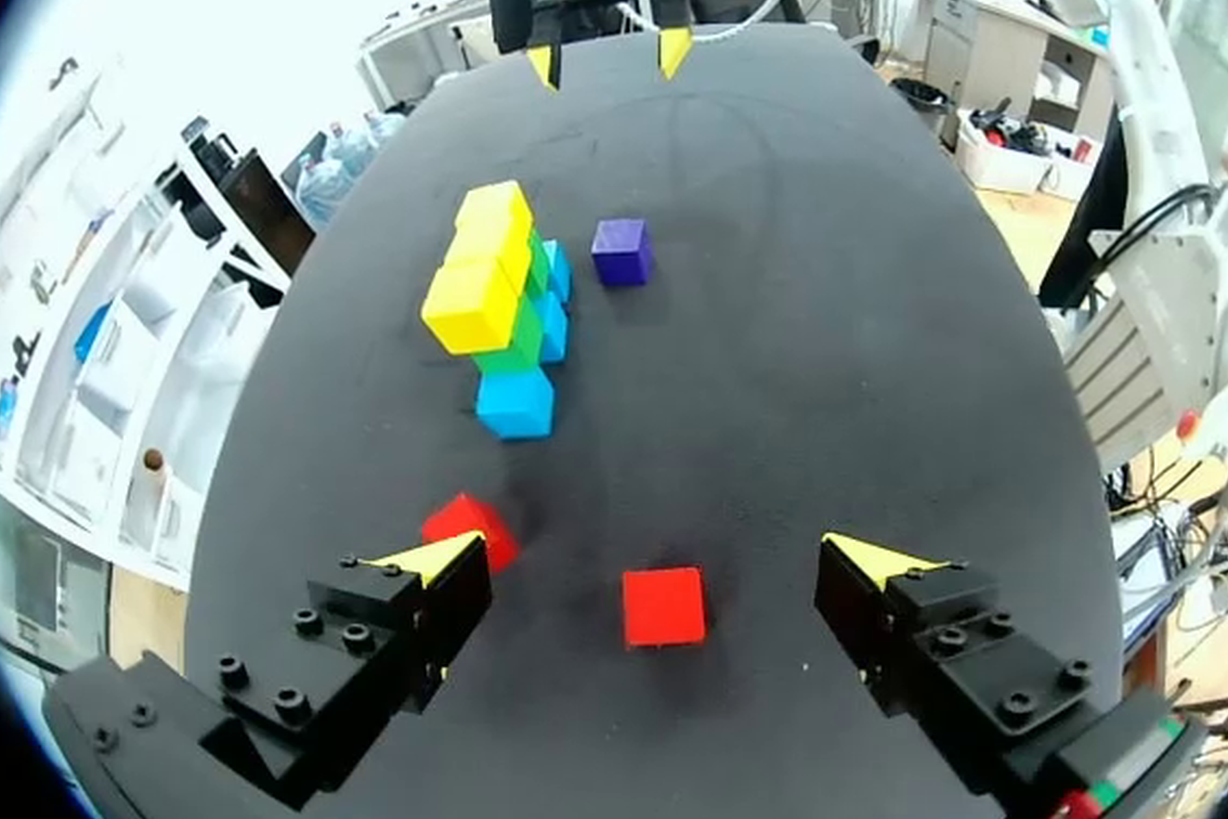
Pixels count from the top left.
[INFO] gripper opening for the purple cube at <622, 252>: 3.6 cm
